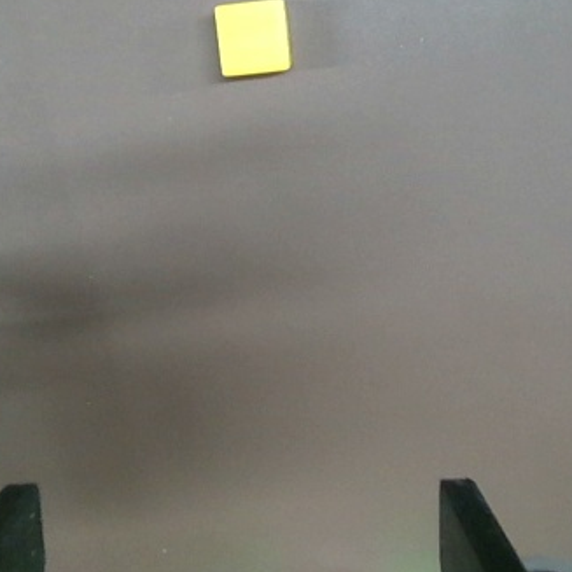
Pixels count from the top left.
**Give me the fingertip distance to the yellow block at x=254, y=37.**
roughly 0.39 metres

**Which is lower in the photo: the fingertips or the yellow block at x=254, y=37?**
the fingertips

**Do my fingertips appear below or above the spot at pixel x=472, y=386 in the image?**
below

